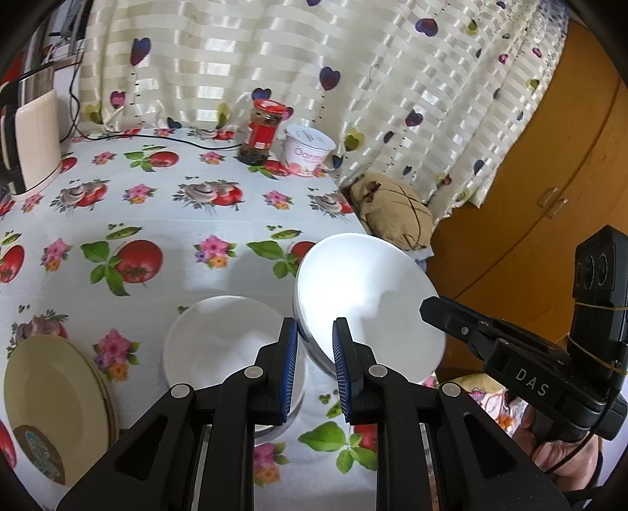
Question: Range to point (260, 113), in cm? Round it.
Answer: 38 centimetres.

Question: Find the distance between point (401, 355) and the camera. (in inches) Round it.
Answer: 6 inches.

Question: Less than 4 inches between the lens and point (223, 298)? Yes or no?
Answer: No.

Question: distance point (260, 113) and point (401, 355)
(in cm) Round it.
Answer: 44 centimetres.

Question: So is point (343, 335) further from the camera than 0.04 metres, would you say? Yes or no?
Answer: Yes.

